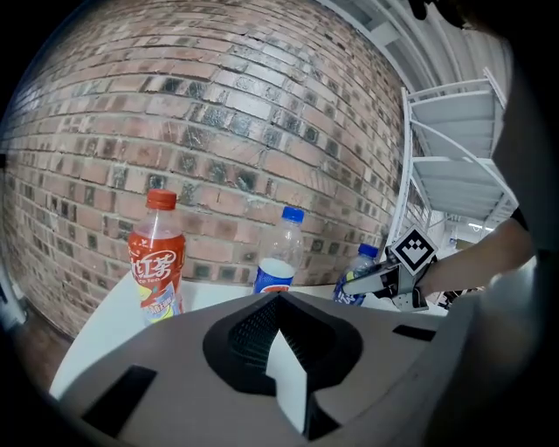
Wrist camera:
Input: Find the distance between the blue-capped bottle near (x=279, y=254) and the camera. Round it.
Output: about 18 cm
Input: what is distance of the red-capped tea bottle near (x=158, y=257) to the camera
Round it.
Output: about 10 cm
Input: The point at (x=308, y=175) further away than the point at (x=197, y=320)?
Output: yes
Input: How far from the camera would you say the point at (x=191, y=140) is? Round it.
Output: about 23 cm
